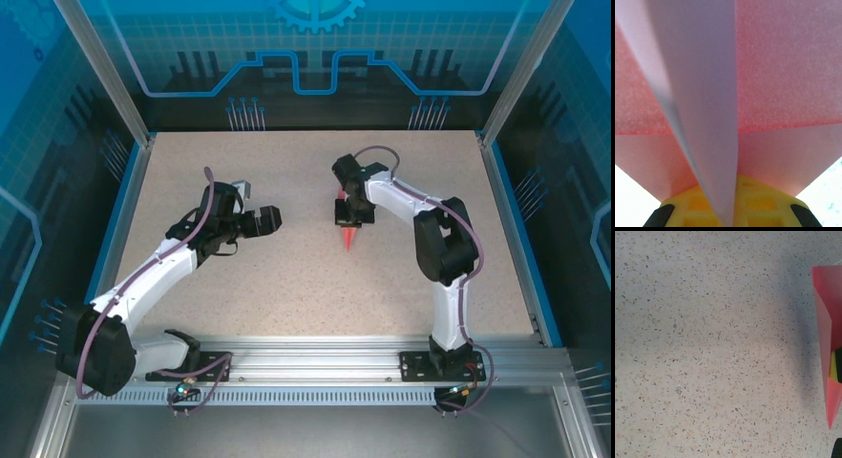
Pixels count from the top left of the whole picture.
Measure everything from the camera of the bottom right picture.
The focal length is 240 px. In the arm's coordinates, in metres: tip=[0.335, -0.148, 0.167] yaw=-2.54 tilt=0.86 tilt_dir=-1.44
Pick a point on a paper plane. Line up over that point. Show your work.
Paper plane: at (836, 318)
Going straight down, the gripper lands at: (640, 435)
Gap right in the image ≈ 0.195 m
Gap up in the image ≈ 0.130 m
Image right, in the arm's axes = (cos(yaw), sin(yaw)) = (cos(-2.54), sin(-2.54)) = (-0.824, -0.566)
Image up, in the arm's axes = (-sin(yaw), cos(yaw)) = (0.566, -0.824)
Move = gap right * image right + gap up * image up = 0.195 * (-0.824, -0.566) + 0.130 * (0.566, -0.824) = (-0.087, -0.217) m
Target = tip + move = (0.335, -0.148) + (-0.087, -0.217) = (0.248, -0.365) m
Length of the move = sqrt((-0.087)^2 + (-0.217)^2) = 0.234 m
Lined up before moving (within 0.02 m)? 0.234 >= 0.02, so no
